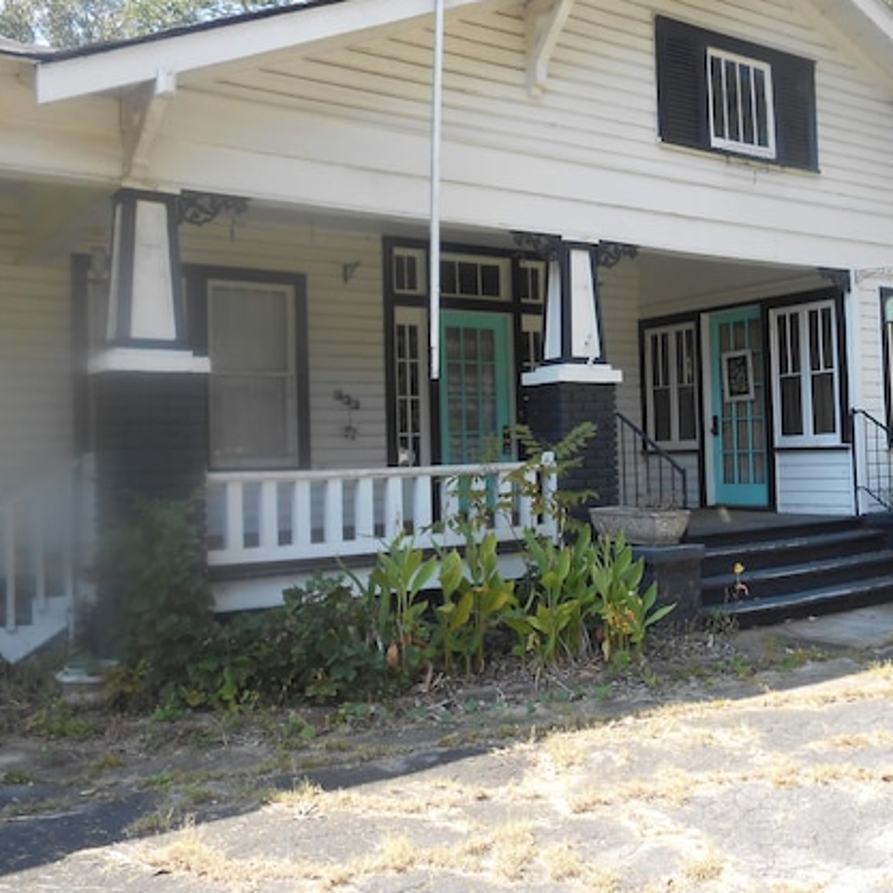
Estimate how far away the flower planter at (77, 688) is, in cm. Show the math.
Endpoints: (56, 682), (106, 682)
Real size ≈ 27.5 cm
Apparent size = 106 − 56 = 50 px
Focal length ≈ 1050 px
Distance from the camera = focal length × real size ÷ apparent size = 1050 × 27.5 ÷ 50 = 577.5 cm
